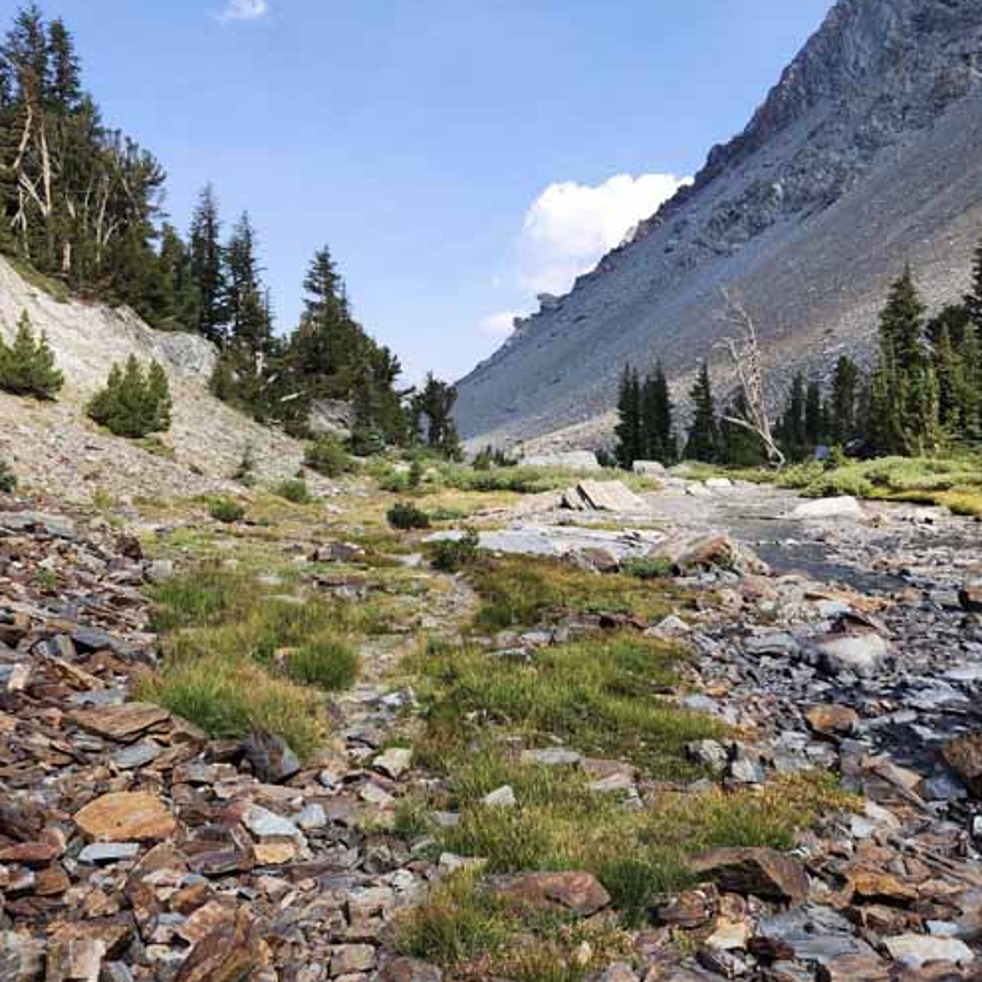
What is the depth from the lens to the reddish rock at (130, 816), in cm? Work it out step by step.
Edge pixels: (73, 818), (175, 820)
Physical size across the line of sight ≈ 37.9 cm
Apparent size = √((175 - 73)² + (820 - 818)²) = 102 px
Focal length ≈ 1050 px
Distance from the camera = focal length · physical size / apparent size = 1050 · 37.9 / 102 = 390.1 cm
